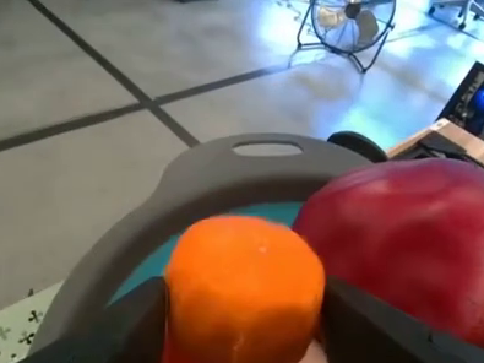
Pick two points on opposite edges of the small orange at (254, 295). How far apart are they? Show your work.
Physical size ≈ 3.7 cm
Edges: (169, 295), (321, 295)
Size in the image = 321 − 169 = 152 px
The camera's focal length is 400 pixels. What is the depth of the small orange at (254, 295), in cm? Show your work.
Depth = focal length × physical size ÷ size in the image = 400 × 3.7 ÷ 152 = 9.7 cm
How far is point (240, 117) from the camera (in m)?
2.33
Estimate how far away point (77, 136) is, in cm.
195.7
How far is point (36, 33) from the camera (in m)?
2.61
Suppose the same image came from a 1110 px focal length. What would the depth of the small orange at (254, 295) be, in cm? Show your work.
Depth = focal length × physical size ÷ size in the image = 1110 × 3.7 ÷ 152 = 27.0 cm
